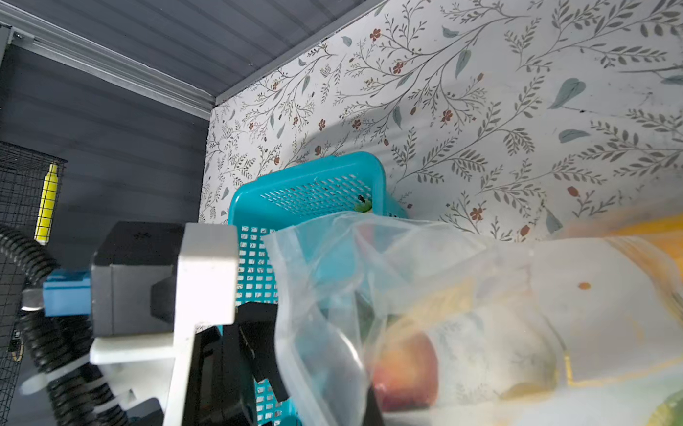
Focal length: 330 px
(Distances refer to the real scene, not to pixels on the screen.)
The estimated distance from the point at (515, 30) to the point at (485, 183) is 15.5 centimeters.
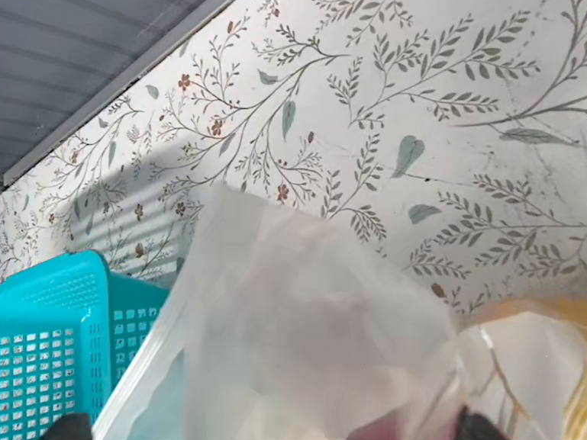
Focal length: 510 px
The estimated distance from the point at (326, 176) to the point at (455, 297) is 12.9 centimeters.
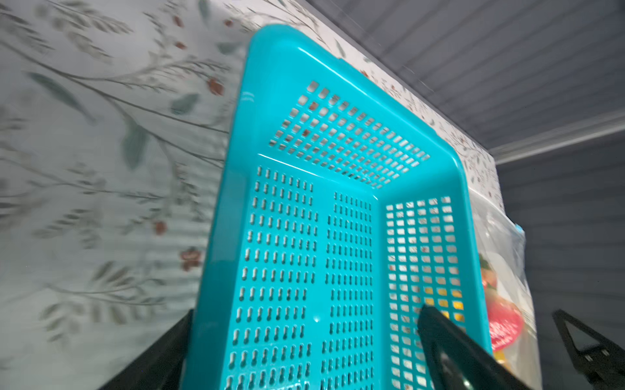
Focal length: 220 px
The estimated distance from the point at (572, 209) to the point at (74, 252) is 97.4 centimeters.
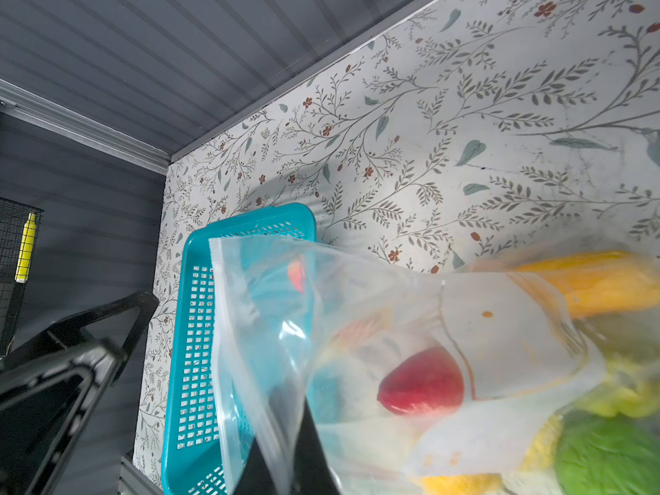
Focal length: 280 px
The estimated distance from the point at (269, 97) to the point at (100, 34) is 29.4 centimeters.
